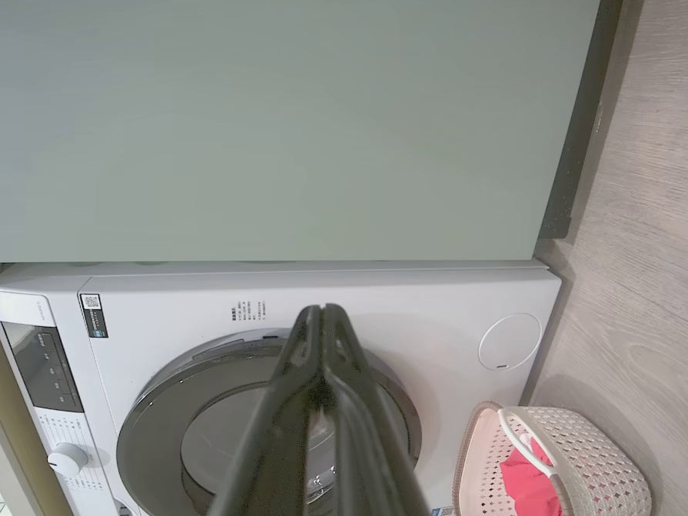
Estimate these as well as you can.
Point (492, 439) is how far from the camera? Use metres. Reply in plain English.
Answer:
The camera is separated from point (492, 439) by 0.656 m.
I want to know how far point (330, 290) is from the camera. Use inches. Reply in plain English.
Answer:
The depth of point (330, 290) is 21.3 in.
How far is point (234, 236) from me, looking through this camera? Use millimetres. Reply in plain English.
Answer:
Relative to the camera, point (234, 236) sits at a depth of 503 mm.
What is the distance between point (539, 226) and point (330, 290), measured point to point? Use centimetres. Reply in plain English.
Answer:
Taking depth into account, point (539, 226) and point (330, 290) are 33.2 cm apart.
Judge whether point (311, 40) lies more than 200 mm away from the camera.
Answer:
Yes.
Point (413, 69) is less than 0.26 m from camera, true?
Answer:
No.
